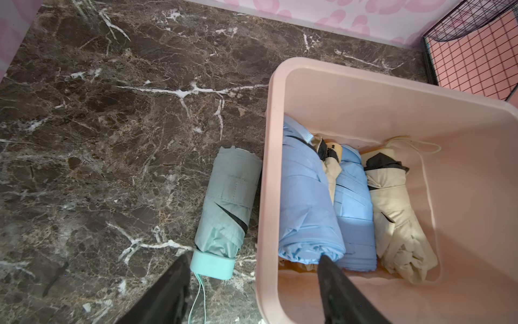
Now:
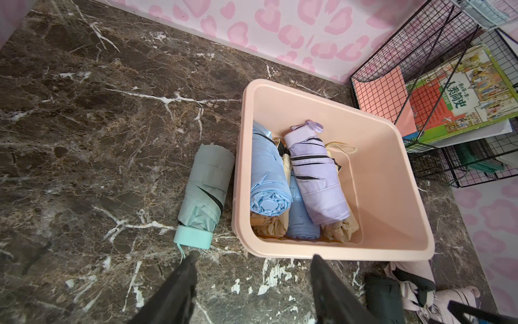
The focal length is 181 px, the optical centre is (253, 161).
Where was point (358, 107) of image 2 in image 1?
[436, 80]
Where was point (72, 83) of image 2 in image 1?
[83, 83]
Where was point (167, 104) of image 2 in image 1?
[182, 98]
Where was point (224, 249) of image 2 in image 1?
[250, 275]
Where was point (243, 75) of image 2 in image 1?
[273, 52]
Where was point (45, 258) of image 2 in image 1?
[64, 279]
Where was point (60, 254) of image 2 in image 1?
[77, 275]
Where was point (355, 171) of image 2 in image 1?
[432, 176]
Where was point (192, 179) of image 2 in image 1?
[209, 194]
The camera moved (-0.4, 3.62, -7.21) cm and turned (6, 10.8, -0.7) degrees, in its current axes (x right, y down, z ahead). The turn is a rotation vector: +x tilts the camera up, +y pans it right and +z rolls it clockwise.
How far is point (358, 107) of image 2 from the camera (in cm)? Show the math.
Match in image 1: (436, 80)
Lens distortion: small
Without the rotation = (436, 80) rotated by (-6, -10.8, 0.7) degrees = (373, 113)
Parallax in x = 373 − 358 = 15 px
Pixels from centre = 373 − 253 = 120 px
Depth = (focal length × move right − pixels from centre × move ahead) ÷ parallax = (181 × (-0.4) − 120 × (-7.21)) ÷ 15 = (-72.4 − (-865.2)) ÷ 15 = 792.8 ÷ 15 = 52.9 cm
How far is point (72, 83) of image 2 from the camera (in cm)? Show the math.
Match in image 1: (83, 83)
Lens distortion: small
Without the rotation = (83, 83) rotated by (-6, -10.8, 0.7) degrees = (16, 87)
Parallax in x = 16 − 72 = -56 px
Pixels from centre = 16 − 253 = -237 px
Depth = (focal length × move right − pixels from centre × move ahead) ÷ parallax = (181 × (-0.4) − (-237) × (-7.21)) ÷ (-56) = (-72.4 − 1708.77) ÷ (-56) = -1781.17 ÷ (-56) = 31.8 cm
